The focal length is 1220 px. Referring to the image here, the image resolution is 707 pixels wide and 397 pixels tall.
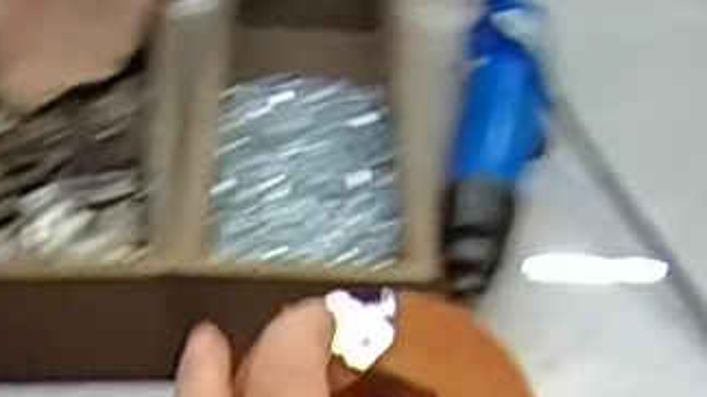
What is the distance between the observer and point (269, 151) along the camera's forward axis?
1.900 feet

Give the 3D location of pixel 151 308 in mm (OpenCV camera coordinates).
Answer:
(-79, 43, 474)

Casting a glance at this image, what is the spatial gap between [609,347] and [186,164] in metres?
0.20

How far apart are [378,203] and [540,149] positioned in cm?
11.0

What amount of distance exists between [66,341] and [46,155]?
0.11 meters

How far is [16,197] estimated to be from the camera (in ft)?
1.72

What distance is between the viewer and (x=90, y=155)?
57.6 cm

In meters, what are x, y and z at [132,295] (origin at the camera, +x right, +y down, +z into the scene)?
(-0.086, 0.038, 0.468)

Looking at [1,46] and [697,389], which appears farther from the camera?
[1,46]

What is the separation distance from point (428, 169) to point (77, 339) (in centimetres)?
30.0

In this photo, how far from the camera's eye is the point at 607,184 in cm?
62.3

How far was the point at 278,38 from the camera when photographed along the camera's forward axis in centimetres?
70.6

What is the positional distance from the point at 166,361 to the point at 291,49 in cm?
27.0

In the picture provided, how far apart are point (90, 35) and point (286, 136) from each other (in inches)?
4.24

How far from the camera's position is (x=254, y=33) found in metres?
0.70

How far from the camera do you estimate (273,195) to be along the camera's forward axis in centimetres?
56.2

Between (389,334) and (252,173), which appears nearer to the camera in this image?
(389,334)

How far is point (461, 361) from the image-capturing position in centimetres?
31.9

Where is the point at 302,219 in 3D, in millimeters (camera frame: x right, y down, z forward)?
(-23, 9, 556)

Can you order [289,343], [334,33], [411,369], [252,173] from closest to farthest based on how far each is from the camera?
[289,343] → [411,369] → [252,173] → [334,33]

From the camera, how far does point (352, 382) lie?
319 mm

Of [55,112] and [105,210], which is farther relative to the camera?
[55,112]

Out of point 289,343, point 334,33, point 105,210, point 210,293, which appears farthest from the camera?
point 334,33
